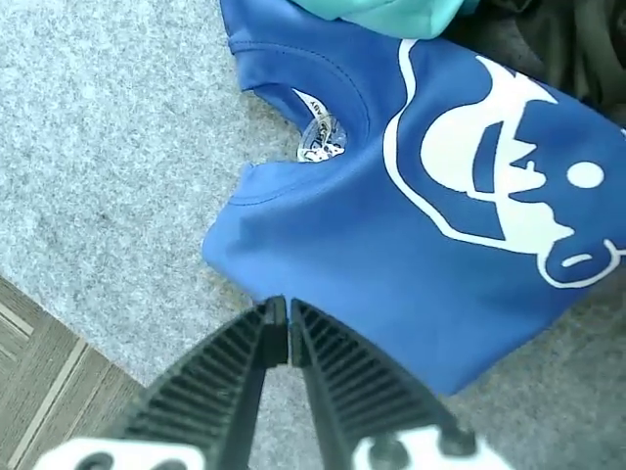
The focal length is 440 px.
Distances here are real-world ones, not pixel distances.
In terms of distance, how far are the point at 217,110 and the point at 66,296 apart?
0.158 meters

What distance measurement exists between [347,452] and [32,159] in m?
0.300

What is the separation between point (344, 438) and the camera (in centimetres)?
7.9

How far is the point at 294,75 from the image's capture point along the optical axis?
224mm

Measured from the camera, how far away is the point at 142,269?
280 mm

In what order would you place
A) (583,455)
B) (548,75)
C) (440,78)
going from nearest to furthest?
(440,78), (548,75), (583,455)

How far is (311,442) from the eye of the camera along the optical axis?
0.264 m

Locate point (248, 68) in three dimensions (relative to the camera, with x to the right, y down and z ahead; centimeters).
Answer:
(-3.3, -8.9, 23.4)

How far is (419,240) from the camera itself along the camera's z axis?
0.203m

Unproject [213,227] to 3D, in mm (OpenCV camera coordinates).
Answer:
(-54, -5, 243)

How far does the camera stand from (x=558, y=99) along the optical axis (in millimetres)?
170

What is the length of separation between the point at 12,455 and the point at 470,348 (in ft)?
4.452

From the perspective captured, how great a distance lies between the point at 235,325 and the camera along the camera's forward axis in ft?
0.381

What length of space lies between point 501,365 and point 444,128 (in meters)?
0.137

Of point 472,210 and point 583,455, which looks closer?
point 472,210

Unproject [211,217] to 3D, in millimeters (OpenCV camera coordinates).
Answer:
(-61, -11, 269)

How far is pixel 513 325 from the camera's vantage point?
19.7cm

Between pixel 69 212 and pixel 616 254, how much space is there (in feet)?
0.981

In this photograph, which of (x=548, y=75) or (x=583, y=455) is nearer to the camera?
(x=548, y=75)

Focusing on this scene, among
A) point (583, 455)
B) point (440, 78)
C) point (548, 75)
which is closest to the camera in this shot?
point (440, 78)

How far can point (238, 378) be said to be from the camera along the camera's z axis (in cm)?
9.6

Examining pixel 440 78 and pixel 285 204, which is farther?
pixel 285 204

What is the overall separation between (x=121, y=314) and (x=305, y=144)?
162 mm
